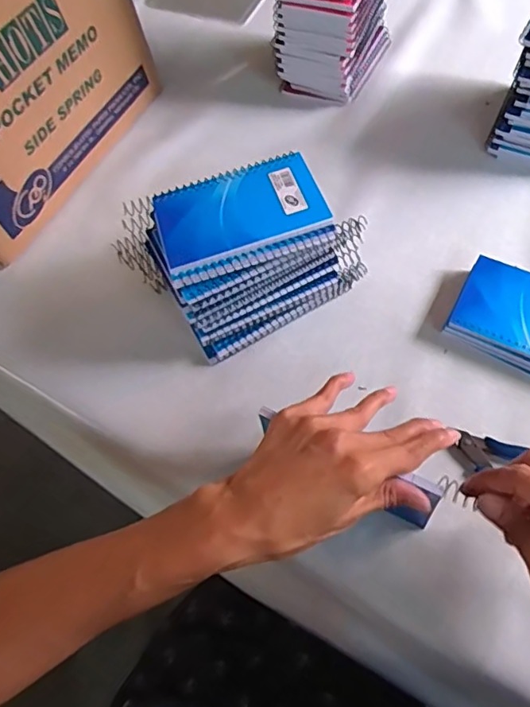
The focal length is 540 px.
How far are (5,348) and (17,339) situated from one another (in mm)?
13

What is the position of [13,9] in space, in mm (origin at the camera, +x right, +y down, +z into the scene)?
(-220, -301, 451)

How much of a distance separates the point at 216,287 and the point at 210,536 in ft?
0.57

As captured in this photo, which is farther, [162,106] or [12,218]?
[162,106]

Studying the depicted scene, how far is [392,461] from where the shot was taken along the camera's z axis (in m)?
0.33

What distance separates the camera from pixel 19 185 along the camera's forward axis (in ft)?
1.74

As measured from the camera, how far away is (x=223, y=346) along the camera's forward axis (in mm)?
477

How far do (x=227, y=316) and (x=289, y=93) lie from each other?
36.3cm

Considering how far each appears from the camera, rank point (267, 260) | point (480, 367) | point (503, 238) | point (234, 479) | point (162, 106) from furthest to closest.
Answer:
point (162, 106)
point (503, 238)
point (480, 367)
point (267, 260)
point (234, 479)

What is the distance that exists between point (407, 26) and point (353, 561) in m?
0.66

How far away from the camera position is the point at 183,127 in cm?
64.4

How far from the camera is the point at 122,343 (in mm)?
535

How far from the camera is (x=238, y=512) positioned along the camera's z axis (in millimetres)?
328

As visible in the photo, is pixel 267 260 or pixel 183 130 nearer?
pixel 267 260

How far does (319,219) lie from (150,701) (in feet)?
1.38

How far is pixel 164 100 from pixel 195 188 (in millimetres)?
310

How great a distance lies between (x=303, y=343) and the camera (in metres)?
0.49

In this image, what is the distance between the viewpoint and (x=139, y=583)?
33.1cm

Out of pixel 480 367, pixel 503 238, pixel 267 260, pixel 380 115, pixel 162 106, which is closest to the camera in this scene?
pixel 267 260

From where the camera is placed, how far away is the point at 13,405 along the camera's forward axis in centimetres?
54.9

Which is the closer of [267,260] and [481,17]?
[267,260]

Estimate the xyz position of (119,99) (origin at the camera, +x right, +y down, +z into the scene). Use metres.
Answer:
(-0.171, -0.301, 0.611)

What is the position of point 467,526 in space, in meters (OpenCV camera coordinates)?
(0.148, 0.122, 0.401)
